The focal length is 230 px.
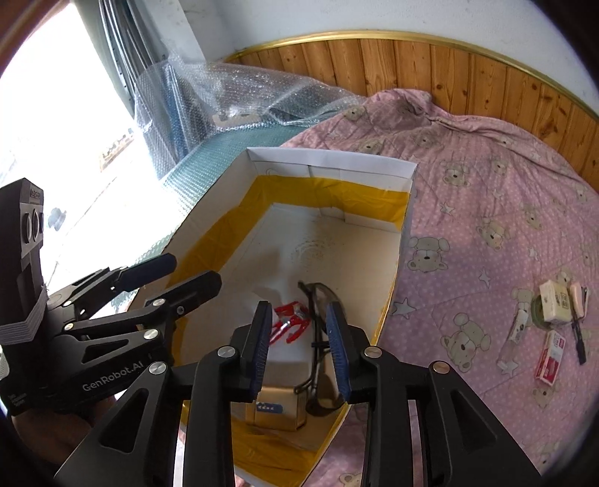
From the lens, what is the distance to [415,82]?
39.8 cm

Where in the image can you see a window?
[71, 124]

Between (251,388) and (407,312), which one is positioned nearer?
(251,388)

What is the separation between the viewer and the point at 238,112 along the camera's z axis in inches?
24.02

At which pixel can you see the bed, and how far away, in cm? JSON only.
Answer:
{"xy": [486, 195], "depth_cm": 29.2}

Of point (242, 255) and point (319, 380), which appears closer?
point (319, 380)

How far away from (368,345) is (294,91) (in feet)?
2.067

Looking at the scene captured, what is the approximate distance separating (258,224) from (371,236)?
0.173m

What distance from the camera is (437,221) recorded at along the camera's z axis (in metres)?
0.293

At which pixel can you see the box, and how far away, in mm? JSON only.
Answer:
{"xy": [330, 159], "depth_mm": 250}

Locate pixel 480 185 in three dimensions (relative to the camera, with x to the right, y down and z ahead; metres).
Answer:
(0.326, -0.111, 0.303)

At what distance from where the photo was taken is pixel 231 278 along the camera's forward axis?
330 millimetres

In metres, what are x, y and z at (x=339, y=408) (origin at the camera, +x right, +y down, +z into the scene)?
(0.045, 0.169, 0.198)

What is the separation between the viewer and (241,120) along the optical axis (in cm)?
62.7

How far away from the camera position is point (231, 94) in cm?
57.9

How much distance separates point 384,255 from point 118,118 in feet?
3.427

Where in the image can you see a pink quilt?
(498, 209)

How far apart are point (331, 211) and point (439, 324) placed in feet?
0.697

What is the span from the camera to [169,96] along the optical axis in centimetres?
62.8

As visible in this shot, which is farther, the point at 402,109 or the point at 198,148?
the point at 198,148

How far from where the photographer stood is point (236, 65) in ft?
1.744
